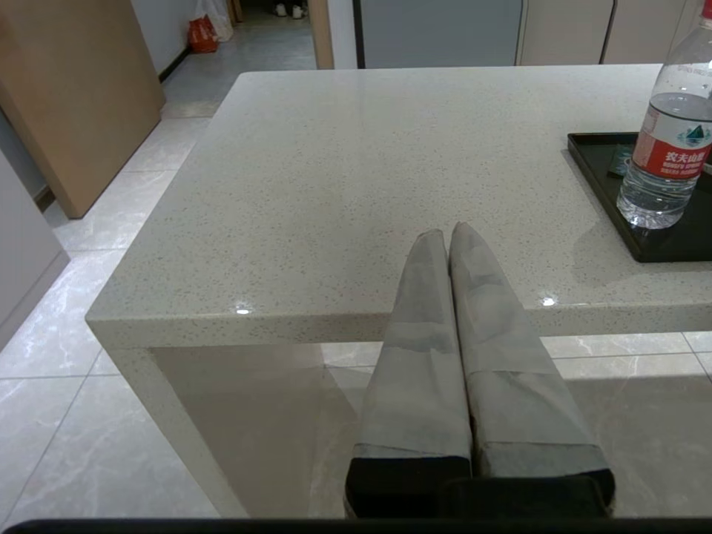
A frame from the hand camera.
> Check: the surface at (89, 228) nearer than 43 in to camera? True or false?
false
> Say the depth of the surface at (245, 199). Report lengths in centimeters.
57.7 cm
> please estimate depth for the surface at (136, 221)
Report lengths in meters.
2.252 m
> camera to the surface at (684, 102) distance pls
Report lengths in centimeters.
39.6 cm
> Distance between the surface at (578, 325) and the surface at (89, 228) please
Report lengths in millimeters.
2277 mm
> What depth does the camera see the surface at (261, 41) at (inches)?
172.8 in
